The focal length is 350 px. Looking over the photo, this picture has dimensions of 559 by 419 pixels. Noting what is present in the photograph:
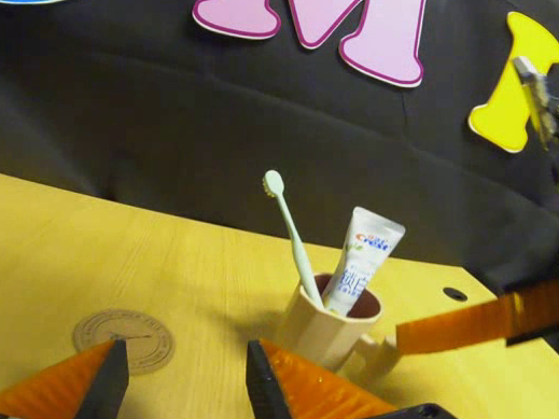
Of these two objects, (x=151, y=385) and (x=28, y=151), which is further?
(x=28, y=151)

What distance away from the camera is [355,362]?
1.086 ft

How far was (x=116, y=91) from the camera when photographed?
1.440 ft

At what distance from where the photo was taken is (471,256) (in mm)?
752

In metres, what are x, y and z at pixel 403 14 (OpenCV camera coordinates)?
(0.219, -0.334, 0.439)

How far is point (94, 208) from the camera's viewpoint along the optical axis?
1.687 feet

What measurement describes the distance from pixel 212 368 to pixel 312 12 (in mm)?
509

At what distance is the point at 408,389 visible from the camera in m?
0.310

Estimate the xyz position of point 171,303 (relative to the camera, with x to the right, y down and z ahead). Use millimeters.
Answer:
(-115, 120, 357)

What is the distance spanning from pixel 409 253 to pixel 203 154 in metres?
0.484

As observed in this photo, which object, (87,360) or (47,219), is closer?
(87,360)

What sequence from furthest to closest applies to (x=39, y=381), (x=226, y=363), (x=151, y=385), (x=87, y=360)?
(x=226, y=363) > (x=151, y=385) > (x=87, y=360) > (x=39, y=381)

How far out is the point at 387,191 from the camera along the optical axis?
60.0 centimetres

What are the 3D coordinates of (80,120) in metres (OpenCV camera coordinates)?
(-0.311, -0.163, 0.463)

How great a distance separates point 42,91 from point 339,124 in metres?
0.476

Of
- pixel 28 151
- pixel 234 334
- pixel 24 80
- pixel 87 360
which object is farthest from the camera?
pixel 28 151

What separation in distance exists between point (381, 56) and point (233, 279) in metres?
0.429

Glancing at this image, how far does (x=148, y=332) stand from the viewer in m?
0.296

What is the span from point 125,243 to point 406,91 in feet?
1.665

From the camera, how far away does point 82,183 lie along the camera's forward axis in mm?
539

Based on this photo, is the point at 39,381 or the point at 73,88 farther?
the point at 73,88

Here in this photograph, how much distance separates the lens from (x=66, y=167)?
51.6 centimetres

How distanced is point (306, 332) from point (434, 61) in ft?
1.652
